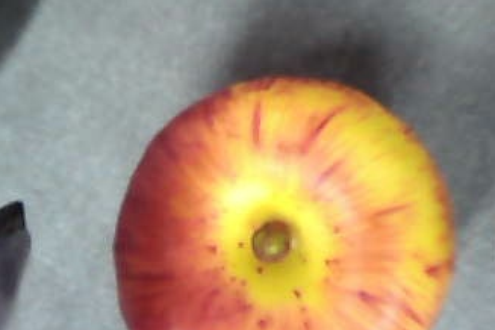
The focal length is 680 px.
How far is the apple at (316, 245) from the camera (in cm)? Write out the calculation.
Real size ≈ 6.6 cm
Endpoints: (115, 245), (453, 245)
Apparent size = 453 − 115 = 338 px
Depth = focal length × real size / apparent size = 680 × 6.6 / 338 = 13.3 cm
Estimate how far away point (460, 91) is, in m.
0.187
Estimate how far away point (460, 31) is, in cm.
18.7
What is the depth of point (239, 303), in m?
0.130
